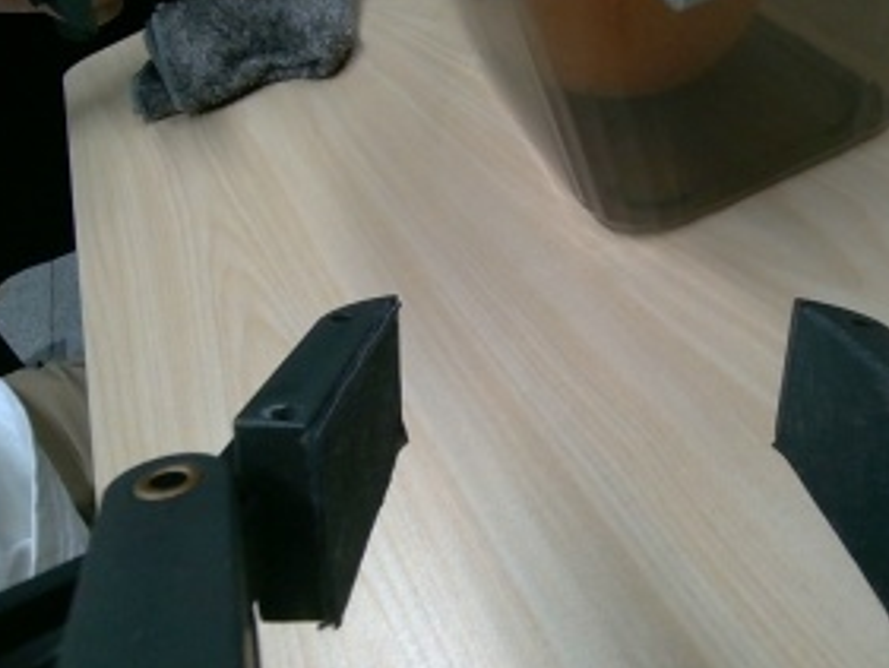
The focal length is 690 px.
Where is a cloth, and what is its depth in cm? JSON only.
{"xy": [248, 23], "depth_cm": 41.5}
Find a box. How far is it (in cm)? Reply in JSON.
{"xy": [710, 58], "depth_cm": 19.6}
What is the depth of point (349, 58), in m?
0.42
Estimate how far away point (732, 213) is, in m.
0.24
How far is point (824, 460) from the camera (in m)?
0.09
